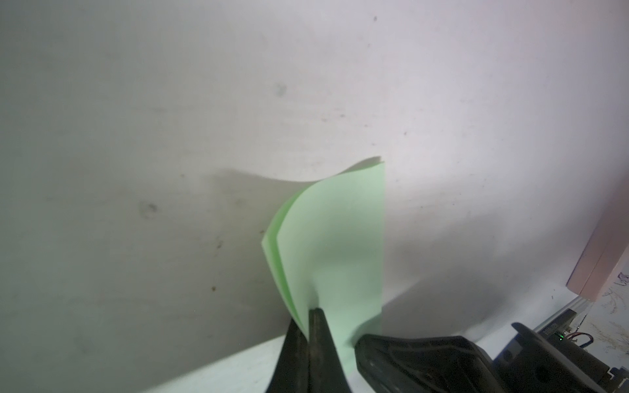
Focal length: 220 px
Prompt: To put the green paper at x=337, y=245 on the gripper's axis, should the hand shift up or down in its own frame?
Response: Move the gripper up.

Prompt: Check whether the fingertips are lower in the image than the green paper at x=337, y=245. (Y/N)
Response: Y.

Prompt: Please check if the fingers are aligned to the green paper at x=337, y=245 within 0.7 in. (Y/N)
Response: N.

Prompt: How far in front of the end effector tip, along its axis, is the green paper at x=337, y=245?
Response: Roughly 9 mm ahead of the tips.

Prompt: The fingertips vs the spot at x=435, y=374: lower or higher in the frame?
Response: The fingertips are higher in the frame.

